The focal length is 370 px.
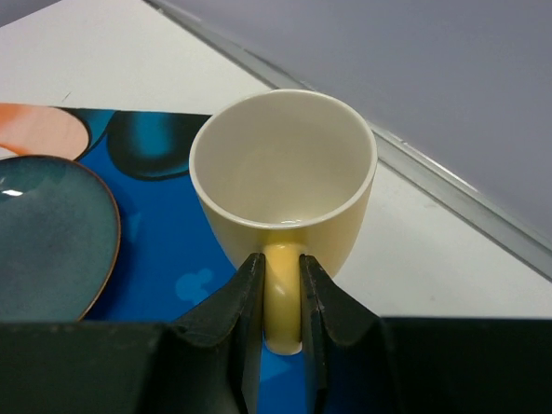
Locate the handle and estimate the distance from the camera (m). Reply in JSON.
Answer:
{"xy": [283, 310], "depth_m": 0.121}

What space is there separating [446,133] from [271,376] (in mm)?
285

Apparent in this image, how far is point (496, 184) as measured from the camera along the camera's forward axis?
0.363 metres

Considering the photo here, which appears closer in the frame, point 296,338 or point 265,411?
point 296,338

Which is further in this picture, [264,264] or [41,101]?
[41,101]

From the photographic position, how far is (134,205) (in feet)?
1.220

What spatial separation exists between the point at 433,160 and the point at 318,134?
0.273 metres

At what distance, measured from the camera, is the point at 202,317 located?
0.269ft

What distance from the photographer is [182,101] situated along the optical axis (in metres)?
0.454

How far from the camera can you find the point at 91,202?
35.3cm

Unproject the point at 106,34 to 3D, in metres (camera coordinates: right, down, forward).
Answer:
(-0.241, -0.246, 0.522)

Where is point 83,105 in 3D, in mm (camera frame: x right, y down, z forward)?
(-234, -123, 447)

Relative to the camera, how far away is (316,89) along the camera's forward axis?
463mm

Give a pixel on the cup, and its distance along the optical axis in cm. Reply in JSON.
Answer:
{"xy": [282, 166], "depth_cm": 19.6}

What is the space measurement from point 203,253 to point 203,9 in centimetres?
37.4

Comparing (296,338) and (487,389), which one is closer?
(487,389)

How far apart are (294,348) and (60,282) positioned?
275 millimetres

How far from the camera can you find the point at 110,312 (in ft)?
1.035

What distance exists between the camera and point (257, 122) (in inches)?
7.10
